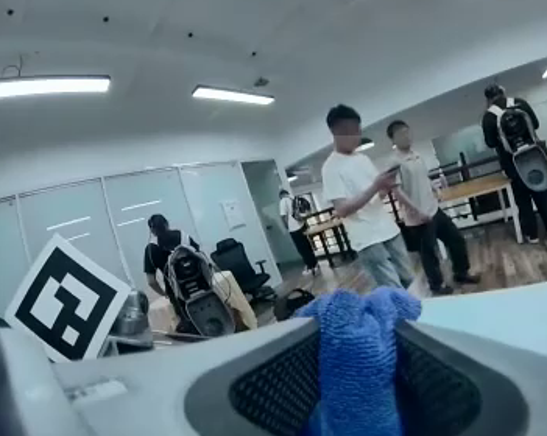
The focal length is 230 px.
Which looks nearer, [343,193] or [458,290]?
[343,193]

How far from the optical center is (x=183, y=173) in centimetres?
378.6

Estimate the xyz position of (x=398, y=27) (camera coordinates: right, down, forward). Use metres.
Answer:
(1.732, -3.108, 2.716)

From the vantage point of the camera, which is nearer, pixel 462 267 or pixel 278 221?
pixel 462 267

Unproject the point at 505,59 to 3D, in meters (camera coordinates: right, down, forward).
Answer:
(3.005, -2.287, 1.765)

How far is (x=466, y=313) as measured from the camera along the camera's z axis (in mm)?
451

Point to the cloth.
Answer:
(351,418)

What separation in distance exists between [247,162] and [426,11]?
13.318ft

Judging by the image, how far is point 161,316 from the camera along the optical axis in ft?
7.948

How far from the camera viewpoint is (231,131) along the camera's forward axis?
4450 mm

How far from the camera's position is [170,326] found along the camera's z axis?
240.3 centimetres

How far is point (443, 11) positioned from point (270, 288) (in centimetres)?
523.3

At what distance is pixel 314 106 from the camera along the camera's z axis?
423.8 cm

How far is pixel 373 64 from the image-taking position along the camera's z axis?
3212 mm

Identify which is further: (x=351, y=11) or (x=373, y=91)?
(x=373, y=91)

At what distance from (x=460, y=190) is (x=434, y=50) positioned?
2.287 meters

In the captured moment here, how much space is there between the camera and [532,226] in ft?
4.709

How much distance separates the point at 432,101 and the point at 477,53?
3.486ft
